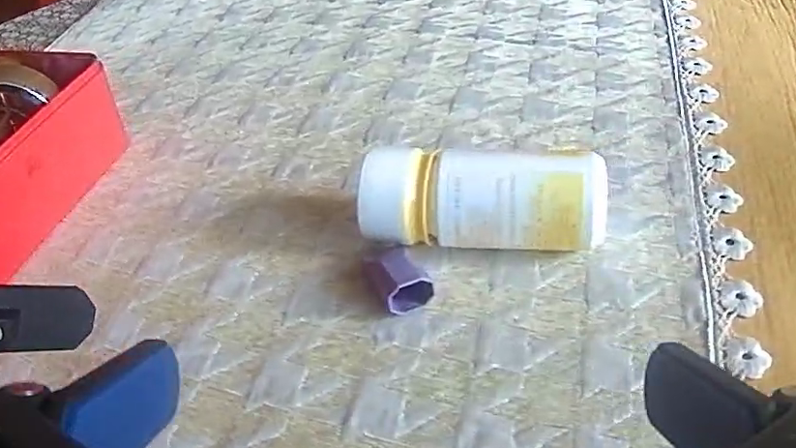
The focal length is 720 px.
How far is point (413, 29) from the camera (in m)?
0.528
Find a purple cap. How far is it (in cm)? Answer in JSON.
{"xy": [395, 277], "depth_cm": 30.5}
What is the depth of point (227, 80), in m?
0.493
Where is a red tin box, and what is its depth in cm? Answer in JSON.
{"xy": [24, 189], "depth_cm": 35.0}
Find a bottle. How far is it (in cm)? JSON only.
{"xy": [459, 197], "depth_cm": 31.2}
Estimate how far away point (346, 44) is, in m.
0.517
